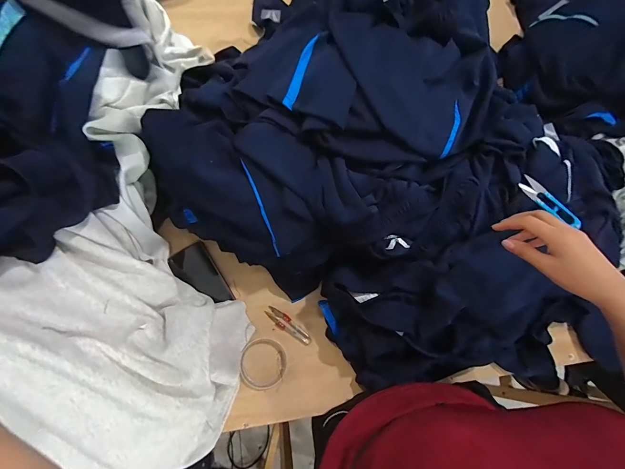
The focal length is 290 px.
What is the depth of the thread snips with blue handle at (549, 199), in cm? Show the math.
Edges: (523, 182), (579, 229)
True size ≈ 12.7 cm
Size in the image = √((579 - 523)² + (229 - 182)²) = 73 px
Distance = focal length · true size / size in the image = 290 · 12.7 / 73 = 50.5 cm
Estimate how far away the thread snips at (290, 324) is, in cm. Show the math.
Edges: (266, 310), (309, 343)
True size ≈ 10.5 cm
Size in the image = √((309 - 266)² + (343 - 310)²) = 54 px
Distance = focal length · true size / size in the image = 290 · 10.5 / 54 = 56.4 cm
